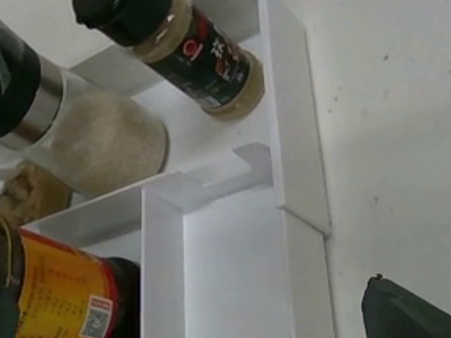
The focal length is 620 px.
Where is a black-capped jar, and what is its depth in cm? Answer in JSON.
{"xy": [159, 22], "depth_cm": 27.1}
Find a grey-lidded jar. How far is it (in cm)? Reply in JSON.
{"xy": [3, 85], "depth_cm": 27.4}
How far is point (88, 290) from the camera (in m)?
0.271
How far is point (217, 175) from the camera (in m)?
0.310
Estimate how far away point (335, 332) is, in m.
0.264
